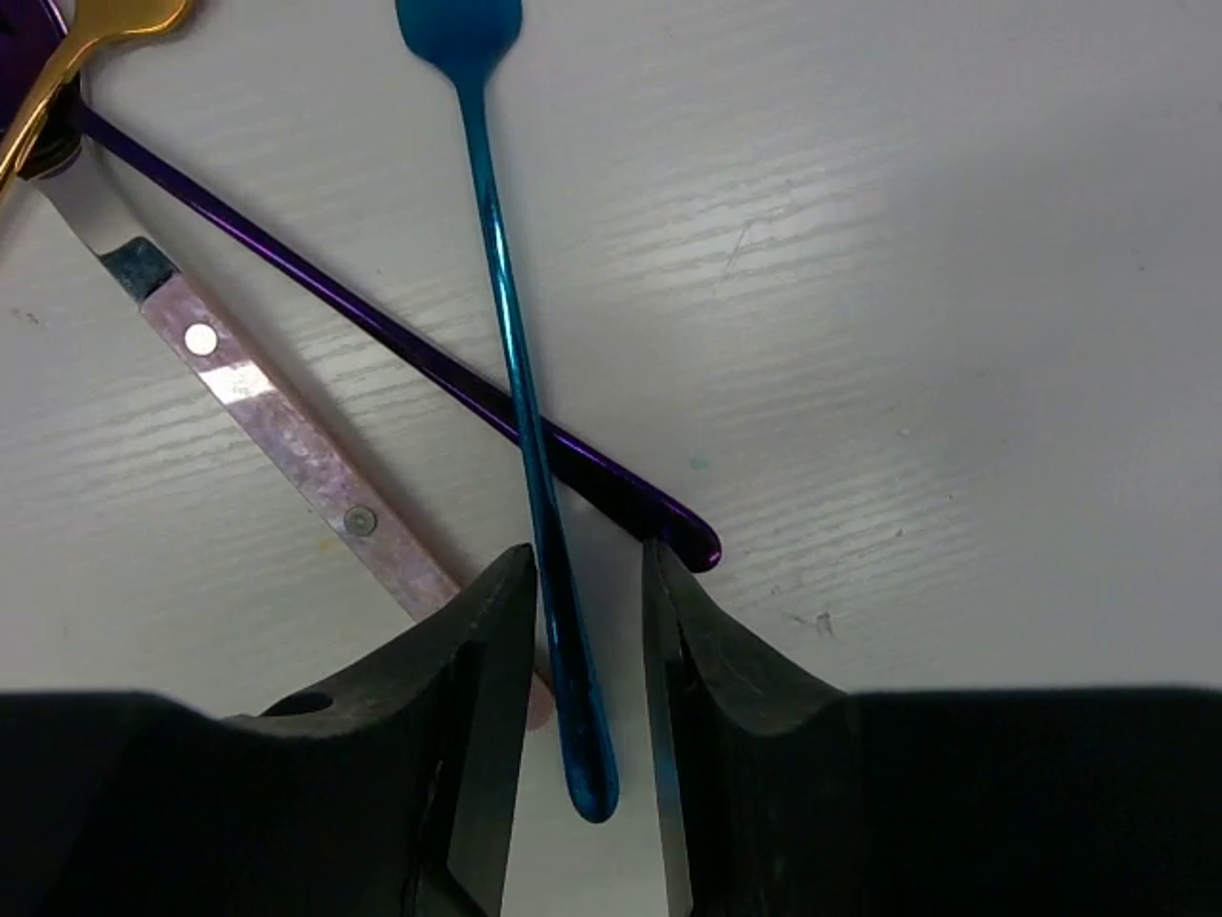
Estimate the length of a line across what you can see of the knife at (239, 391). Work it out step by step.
Actual size: about 1.3 cm
Edges: (222, 406), (270, 366)
Size in pixels = sqrt((270 - 222)^2 + (406 - 366)^2) = 62 px
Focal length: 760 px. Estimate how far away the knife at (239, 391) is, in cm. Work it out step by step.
Depth = focal length * actual size / size in pixels = 760 * 1.3 / 62 = 15.9 cm
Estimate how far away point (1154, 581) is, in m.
0.168
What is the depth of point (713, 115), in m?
0.150
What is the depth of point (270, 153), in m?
0.150
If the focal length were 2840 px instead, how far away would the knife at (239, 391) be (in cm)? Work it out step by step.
Depth = focal length * actual size / size in pixels = 2840 * 1.3 / 62 = 59.5 cm
